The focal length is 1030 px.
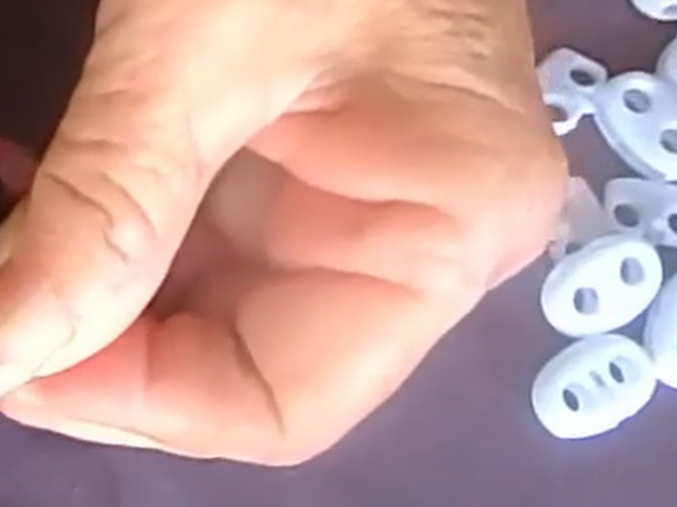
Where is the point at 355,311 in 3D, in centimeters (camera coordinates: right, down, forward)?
(0.2, 0.8, 13.4)

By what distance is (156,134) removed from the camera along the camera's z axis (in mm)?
125

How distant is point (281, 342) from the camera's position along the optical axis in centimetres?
13.8

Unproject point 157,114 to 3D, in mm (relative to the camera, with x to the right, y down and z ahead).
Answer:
(-22, -17, 125)

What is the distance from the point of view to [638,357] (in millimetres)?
195

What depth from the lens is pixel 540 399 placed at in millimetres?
191

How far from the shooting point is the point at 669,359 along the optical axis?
195 millimetres

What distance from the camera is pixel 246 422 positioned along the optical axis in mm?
137

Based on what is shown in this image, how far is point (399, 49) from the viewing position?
135 millimetres

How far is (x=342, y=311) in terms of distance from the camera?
13.5 cm

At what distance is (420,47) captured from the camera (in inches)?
5.27
